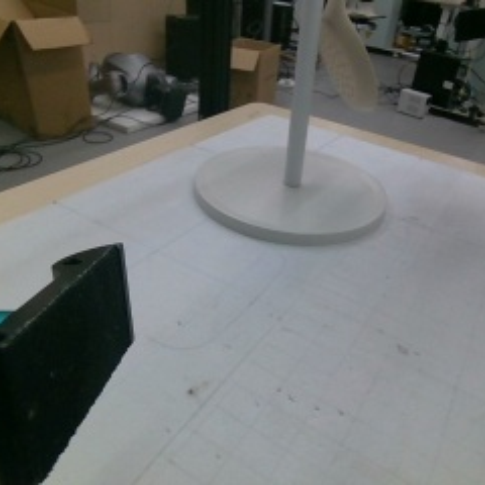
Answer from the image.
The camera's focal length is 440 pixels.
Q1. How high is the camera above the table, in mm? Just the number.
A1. 215

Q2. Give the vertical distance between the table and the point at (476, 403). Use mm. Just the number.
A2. 0

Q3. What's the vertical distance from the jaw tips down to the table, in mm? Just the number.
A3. 151

